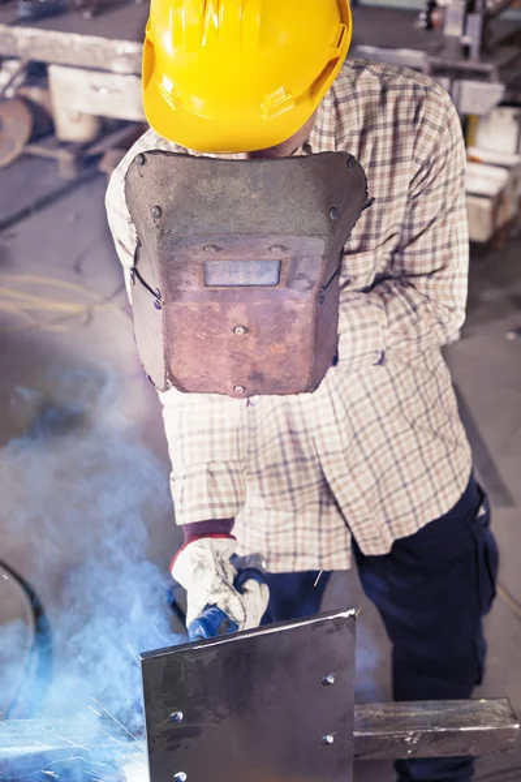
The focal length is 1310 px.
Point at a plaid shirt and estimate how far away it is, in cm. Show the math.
Pixel: (384, 353)
Edge pixels: (291, 568), (423, 76)
Size in pixels = √((423 - 291)² + (568 - 76)²) = 509 px
Real size ≈ 65.4 cm
Depth = focal length · real size / size in pixels = 1310 · 65.4 / 509 = 168.3 cm
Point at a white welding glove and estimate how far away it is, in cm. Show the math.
Pixel: (218, 583)
Edge pixels: (180, 549), (259, 622)
Size in pixels = √((259 - 180)² + (622 - 549)²) = 108 px
Real size ≈ 13.0 cm
Depth = focal length · real size / size in pixels = 1310 · 13.0 / 108 = 157.7 cm
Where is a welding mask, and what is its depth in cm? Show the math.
Pixel: (239, 267)
Edge pixels: (207, 392), (267, 160)
Size in pixels = √((267 - 207)² + (392 - 160)²) = 240 px
Real size ≈ 24.8 cm
Depth = focal length · real size / size in pixels = 1310 · 24.8 / 240 = 135.4 cm
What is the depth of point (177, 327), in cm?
140.6
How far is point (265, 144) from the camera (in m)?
1.42
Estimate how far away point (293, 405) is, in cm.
168.1
